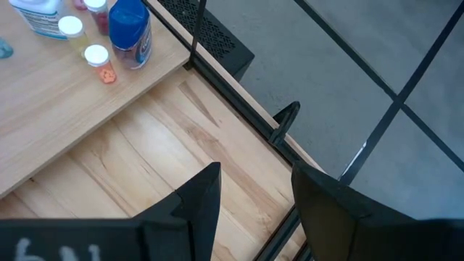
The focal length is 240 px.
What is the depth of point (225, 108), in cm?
43.6
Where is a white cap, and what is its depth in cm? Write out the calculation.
Position in the image: (96, 54)
Edge pixels: (91, 45), (101, 65)
Apparent size = √((101 − 91)² + (65 − 45)²) = 22 px
Physical size ≈ 2.8 cm
Depth = focal length × physical size ÷ apparent size = 240 × 2.8 ÷ 22 = 30.5 cm
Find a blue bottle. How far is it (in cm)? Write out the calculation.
Position in the image: (129, 15)
Edge pixels: (109, 34), (151, 34)
Apparent size = 151 − 109 = 42 px
Physical size ≈ 5.2 cm
Depth = focal length × physical size ÷ apparent size = 240 × 5.2 ÷ 42 = 29.7 cm
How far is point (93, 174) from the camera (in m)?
0.349
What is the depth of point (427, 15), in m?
2.110
